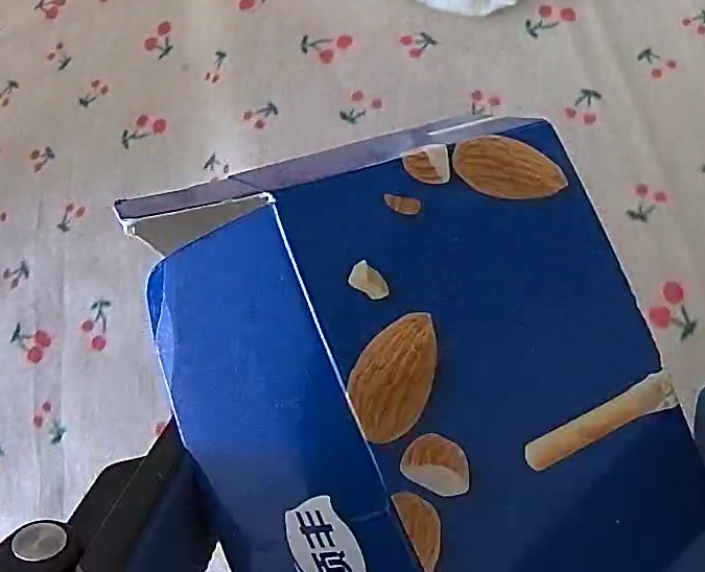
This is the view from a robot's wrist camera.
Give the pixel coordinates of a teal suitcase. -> I don't see any teal suitcase in this image.
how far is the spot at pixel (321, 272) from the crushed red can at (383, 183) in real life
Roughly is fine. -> The camera can't see the crushed red can from here.
